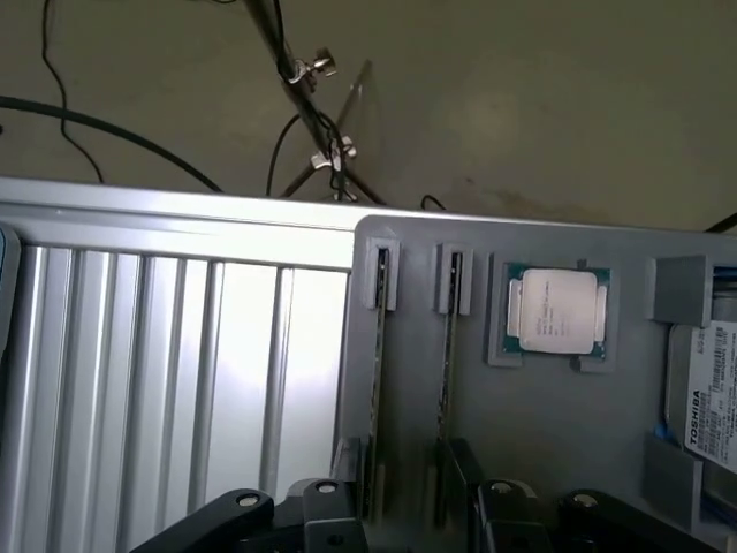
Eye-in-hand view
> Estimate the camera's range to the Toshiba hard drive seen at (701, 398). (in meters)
Roughly 0.204 meters
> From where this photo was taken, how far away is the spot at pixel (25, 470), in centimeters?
Roughly 25.8 centimeters
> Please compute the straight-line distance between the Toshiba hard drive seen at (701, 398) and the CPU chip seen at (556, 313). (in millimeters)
Roughly 72 millimeters
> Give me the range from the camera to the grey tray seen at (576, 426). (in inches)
Roughly 9.4 inches
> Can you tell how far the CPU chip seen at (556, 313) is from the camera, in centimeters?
Roughly 22.6 centimeters
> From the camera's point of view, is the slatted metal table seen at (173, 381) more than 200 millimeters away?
Yes
